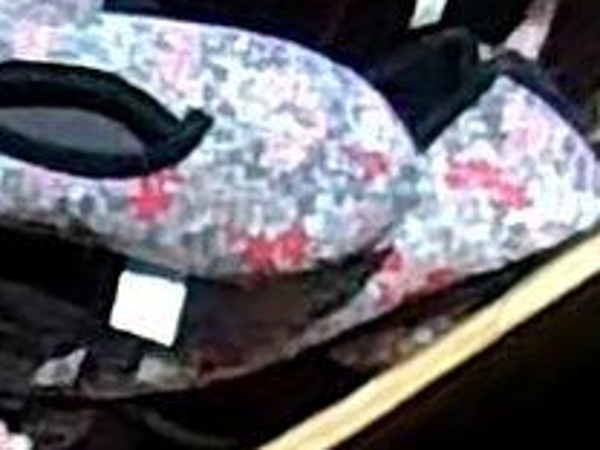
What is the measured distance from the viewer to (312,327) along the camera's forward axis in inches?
27.48

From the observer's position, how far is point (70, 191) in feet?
2.054

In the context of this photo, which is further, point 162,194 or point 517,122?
point 517,122

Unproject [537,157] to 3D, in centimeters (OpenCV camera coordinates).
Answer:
(8.8, -2.5, 72.6)

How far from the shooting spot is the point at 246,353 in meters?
0.692

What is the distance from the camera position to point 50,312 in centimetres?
67.7

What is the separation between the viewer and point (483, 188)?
71.5 centimetres

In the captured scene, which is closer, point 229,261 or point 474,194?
point 229,261

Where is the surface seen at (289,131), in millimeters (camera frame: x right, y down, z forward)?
(-3, -31, 653)

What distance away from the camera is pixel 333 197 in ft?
2.132

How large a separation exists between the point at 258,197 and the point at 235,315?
0.054m

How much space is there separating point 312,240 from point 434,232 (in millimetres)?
68

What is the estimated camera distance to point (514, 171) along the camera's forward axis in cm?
72.1

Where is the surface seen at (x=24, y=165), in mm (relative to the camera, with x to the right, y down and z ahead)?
(-88, -19, 626)

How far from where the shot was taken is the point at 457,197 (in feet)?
2.328

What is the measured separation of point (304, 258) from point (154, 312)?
5.2 cm

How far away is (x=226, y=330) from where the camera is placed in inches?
26.59

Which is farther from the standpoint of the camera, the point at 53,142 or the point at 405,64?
the point at 405,64

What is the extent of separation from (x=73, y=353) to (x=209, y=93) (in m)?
0.101

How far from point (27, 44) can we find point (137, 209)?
76 mm

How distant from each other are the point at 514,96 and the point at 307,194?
11.8 cm
